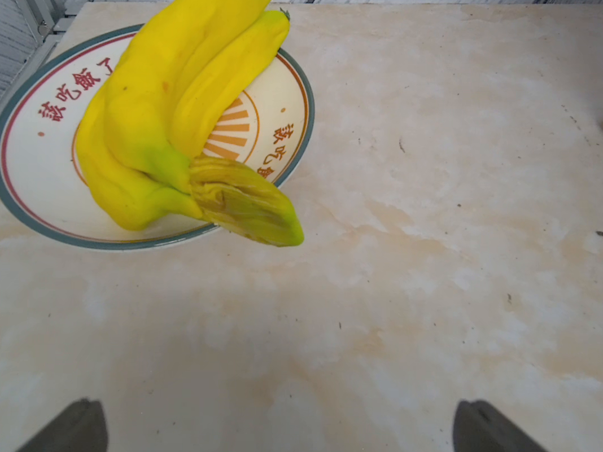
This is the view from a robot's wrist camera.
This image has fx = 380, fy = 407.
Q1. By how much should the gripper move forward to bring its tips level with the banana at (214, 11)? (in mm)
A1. It's 175 millimeters.

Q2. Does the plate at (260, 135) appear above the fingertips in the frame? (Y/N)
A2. Y.

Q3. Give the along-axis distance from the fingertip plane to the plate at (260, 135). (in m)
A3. 0.175 meters or so.

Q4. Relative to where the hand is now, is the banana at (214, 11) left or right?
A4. I'd say left.

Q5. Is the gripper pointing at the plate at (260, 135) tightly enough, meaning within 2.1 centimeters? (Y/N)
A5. Y.

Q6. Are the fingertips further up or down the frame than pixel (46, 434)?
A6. In the frame, the fingertips appear further up.

